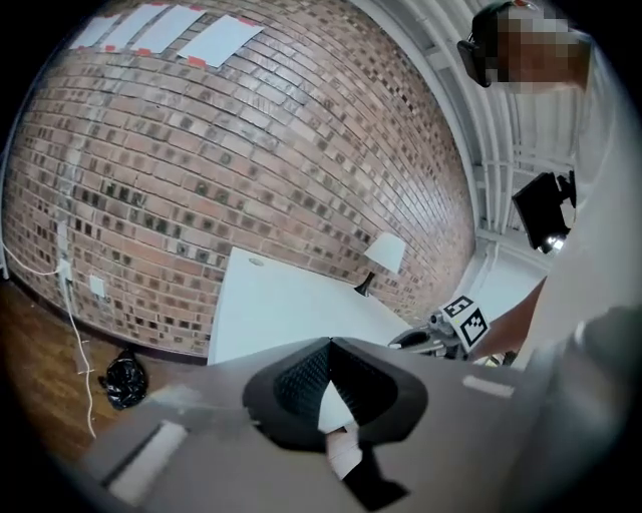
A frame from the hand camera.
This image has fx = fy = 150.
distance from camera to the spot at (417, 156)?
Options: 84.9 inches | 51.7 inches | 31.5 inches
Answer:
31.5 inches
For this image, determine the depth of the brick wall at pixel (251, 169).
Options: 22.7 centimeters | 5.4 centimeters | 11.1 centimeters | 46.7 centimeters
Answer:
46.7 centimeters
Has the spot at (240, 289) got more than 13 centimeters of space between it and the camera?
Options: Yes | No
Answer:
Yes
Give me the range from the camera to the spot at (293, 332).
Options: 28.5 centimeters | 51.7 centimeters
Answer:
28.5 centimeters
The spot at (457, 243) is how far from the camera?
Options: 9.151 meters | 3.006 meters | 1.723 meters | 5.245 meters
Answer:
1.723 meters
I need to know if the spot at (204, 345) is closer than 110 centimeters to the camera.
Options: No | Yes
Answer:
Yes
